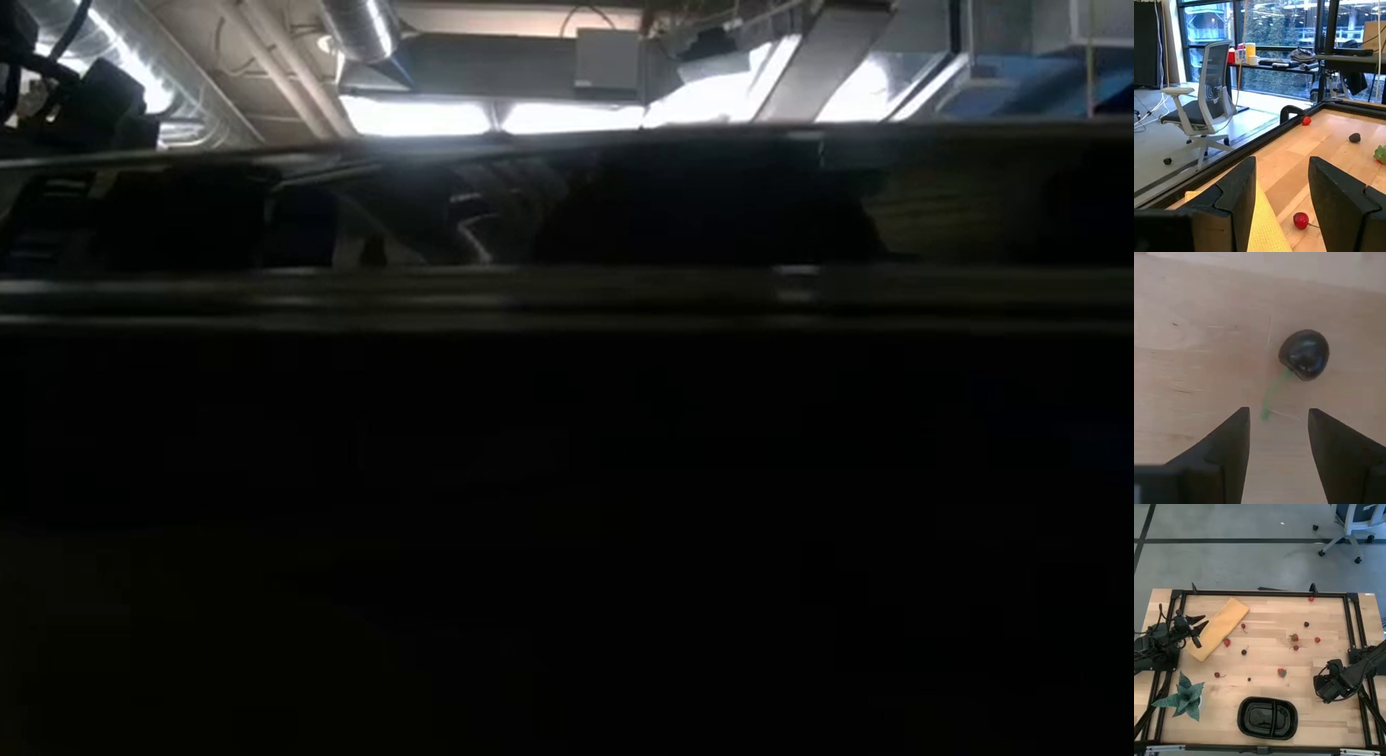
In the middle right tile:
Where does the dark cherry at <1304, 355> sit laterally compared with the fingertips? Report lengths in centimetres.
right: 1.2 cm
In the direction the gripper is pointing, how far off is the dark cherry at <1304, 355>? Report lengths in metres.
0.016 m
